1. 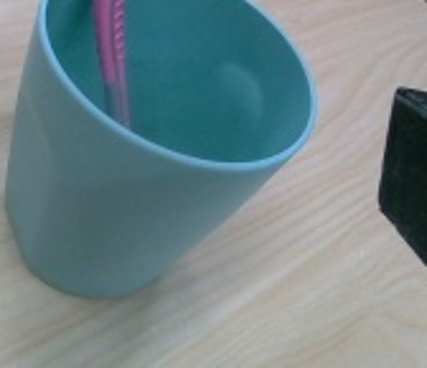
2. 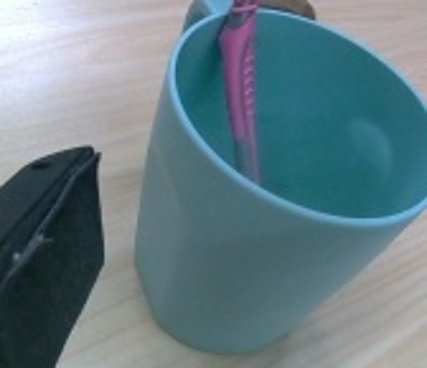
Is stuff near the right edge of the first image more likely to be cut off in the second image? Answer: yes
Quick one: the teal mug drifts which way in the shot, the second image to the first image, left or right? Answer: left
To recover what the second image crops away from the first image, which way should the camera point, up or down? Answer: down
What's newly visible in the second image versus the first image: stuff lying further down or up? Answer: up
